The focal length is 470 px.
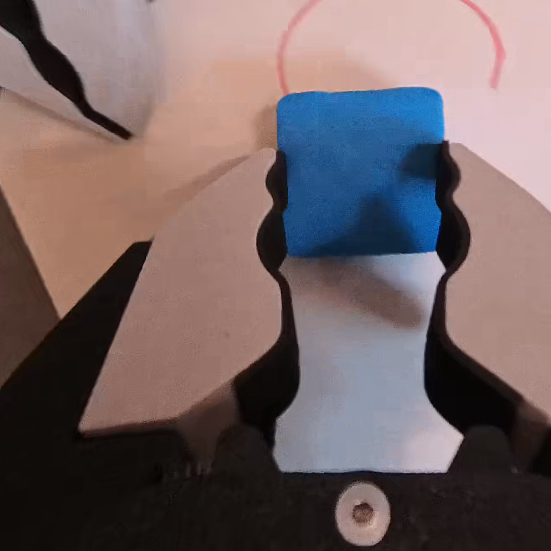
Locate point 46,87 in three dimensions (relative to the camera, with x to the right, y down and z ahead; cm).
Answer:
(-6.5, -5.6, 14.3)

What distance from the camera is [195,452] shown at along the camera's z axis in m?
0.074

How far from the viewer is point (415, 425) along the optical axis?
159 mm

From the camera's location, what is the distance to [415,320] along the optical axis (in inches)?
6.11

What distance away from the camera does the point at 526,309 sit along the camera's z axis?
0.243ft

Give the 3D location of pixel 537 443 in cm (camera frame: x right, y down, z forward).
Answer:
(3.6, 2.2, 6.3)

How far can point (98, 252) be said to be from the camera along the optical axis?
0.594 feet

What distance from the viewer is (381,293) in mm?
157

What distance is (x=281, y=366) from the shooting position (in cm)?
7.7

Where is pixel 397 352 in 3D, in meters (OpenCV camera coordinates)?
(0.042, 0.024, 0.158)

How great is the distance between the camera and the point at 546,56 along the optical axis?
0.439ft

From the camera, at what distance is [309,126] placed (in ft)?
0.439
